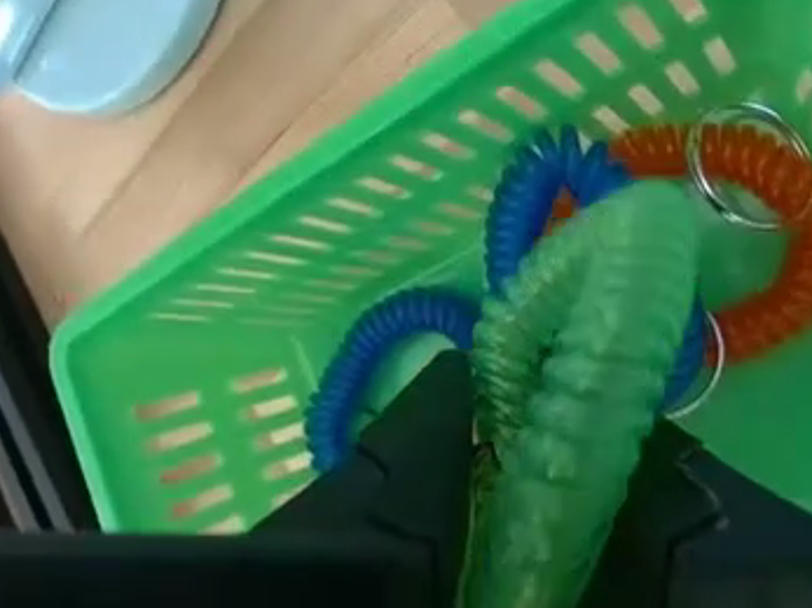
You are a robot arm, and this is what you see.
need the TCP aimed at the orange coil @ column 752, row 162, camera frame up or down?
up
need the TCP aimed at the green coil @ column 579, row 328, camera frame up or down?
up
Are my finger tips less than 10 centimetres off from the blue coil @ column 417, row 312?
Yes.
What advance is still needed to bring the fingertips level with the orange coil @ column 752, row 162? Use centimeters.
3
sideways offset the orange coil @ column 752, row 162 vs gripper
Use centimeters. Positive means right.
+4
